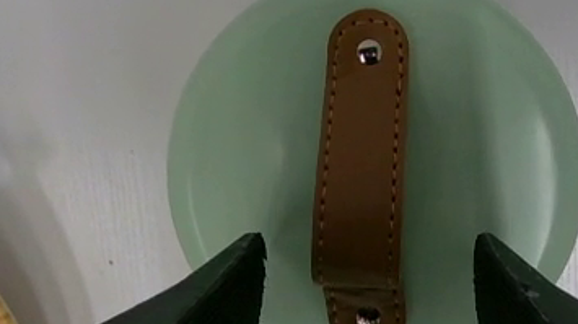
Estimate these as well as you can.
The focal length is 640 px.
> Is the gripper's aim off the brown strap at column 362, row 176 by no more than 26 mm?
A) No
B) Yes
B
